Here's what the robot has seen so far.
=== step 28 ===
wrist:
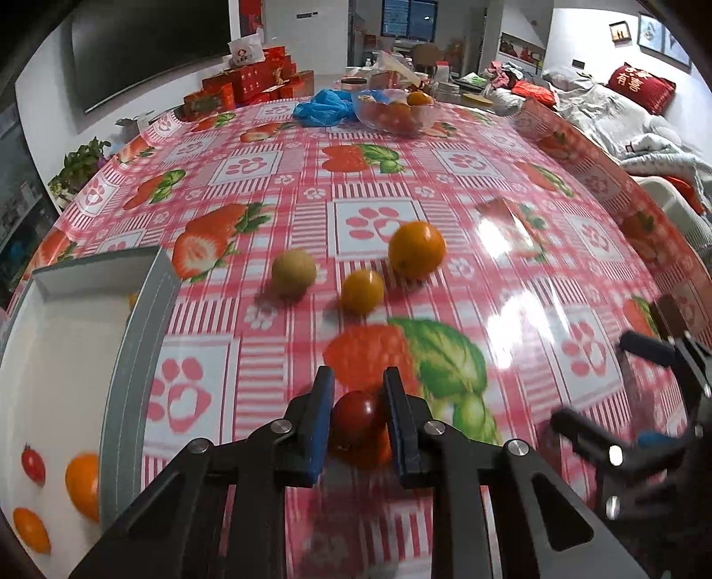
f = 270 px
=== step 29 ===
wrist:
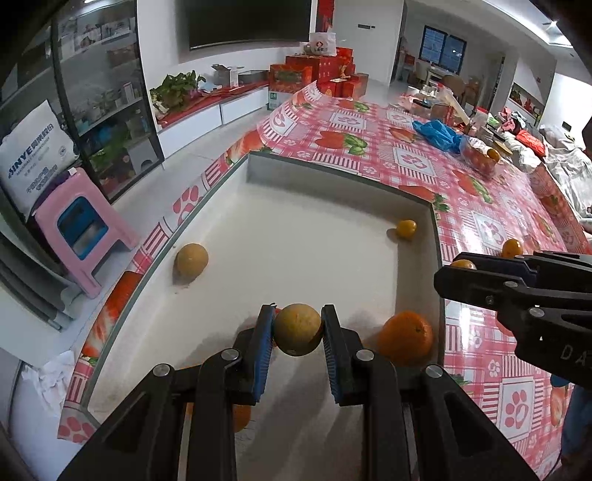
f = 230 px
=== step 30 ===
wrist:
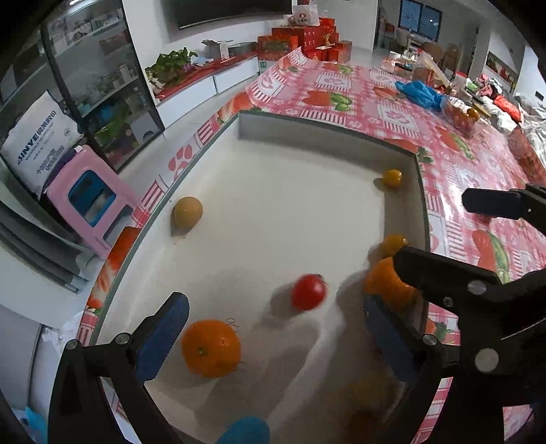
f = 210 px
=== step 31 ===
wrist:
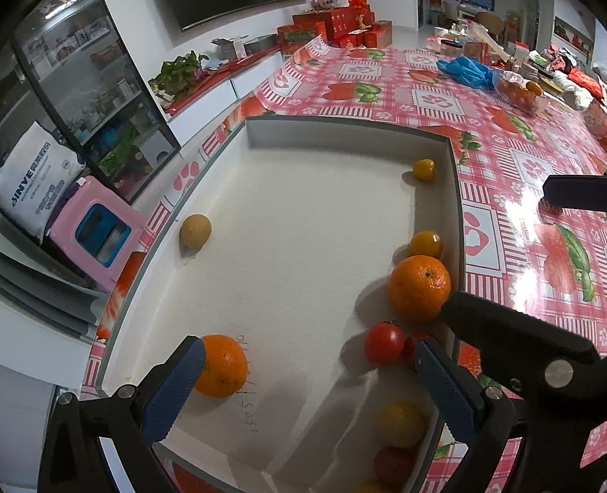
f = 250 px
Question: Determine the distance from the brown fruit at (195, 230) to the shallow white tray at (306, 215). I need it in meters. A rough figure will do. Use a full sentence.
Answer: The shallow white tray at (306, 215) lies at a distance from the brown fruit at (195, 230) of about 0.09m.

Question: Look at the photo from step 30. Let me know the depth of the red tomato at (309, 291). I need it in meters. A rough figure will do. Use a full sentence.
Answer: Measured from the camera, the red tomato at (309, 291) is 0.13m away.

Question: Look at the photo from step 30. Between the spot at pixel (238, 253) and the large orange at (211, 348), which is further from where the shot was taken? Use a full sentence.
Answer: Depth comparison of the large orange at (211, 348) and the spot at pixel (238, 253): the farther is the spot at pixel (238, 253).

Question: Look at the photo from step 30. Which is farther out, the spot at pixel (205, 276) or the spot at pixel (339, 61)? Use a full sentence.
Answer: Checking the spot at pixel (205, 276) against the spot at pixel (339, 61), the farther from the camera turns out to be the spot at pixel (339, 61).

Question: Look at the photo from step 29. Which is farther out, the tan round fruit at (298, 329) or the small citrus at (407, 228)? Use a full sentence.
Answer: As for the tan round fruit at (298, 329) and the small citrus at (407, 228), the farther away is the small citrus.

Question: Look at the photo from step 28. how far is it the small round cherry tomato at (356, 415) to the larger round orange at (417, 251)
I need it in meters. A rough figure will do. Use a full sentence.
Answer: The segment joining the small round cherry tomato at (356, 415) and the larger round orange at (417, 251) has a length of 0.09m.

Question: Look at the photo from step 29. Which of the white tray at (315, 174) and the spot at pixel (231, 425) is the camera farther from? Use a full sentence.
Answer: Given the white tray at (315, 174) and the spot at pixel (231, 425), the farther one from the lens is the white tray at (315, 174).

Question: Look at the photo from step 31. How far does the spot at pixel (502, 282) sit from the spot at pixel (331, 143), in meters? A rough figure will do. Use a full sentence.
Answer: A straight line from the spot at pixel (331, 143) to the spot at pixel (502, 282) would be 0.20m long.

